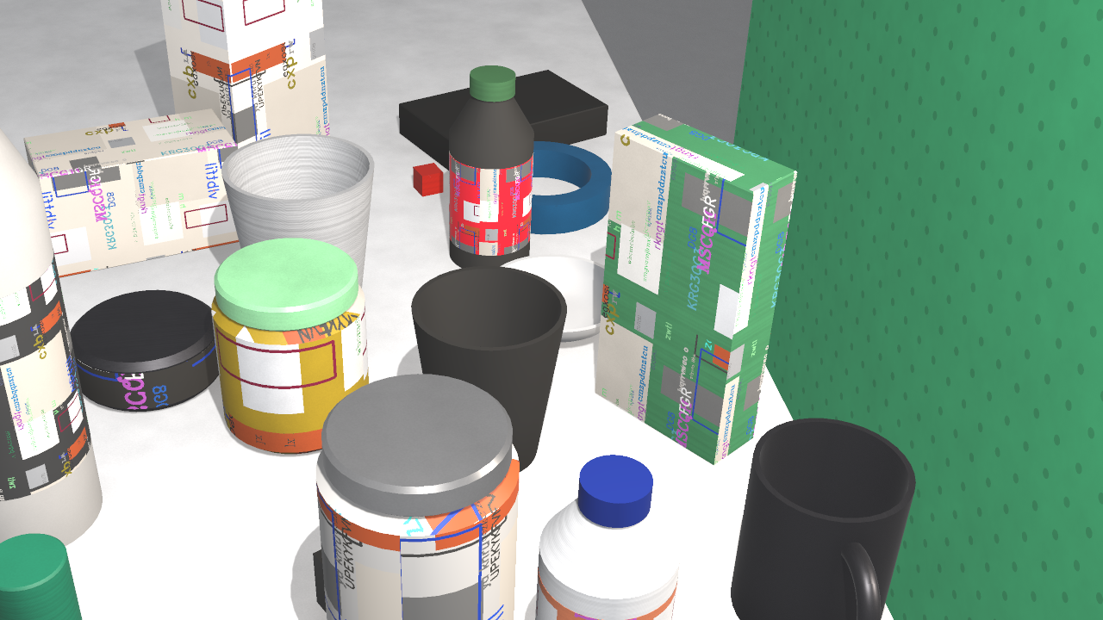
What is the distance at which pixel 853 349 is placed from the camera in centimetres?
147.9

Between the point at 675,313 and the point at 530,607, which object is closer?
the point at 530,607

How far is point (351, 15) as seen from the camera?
1284 millimetres

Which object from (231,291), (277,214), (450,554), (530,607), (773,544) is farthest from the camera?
(277,214)

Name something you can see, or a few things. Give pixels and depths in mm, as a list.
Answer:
- cube (427, 179): 958 mm
- box (690, 282): 668 mm

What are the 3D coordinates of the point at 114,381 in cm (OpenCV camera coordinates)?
(-24.8, 4.1, 71.2)

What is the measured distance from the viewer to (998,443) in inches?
45.30

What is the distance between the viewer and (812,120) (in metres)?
1.58

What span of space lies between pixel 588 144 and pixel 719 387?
0.42m

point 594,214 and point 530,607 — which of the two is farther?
point 594,214

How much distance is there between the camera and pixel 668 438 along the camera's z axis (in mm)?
728

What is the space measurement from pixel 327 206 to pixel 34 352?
0.669 feet

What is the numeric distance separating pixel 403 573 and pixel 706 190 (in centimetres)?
25.9

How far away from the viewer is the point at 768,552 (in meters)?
0.57

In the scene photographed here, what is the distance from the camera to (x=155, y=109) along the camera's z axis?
3.526 feet

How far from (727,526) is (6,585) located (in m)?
0.35

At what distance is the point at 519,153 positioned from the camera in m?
0.83

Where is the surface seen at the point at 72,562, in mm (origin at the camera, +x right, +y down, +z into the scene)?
(-238, 126, 626)
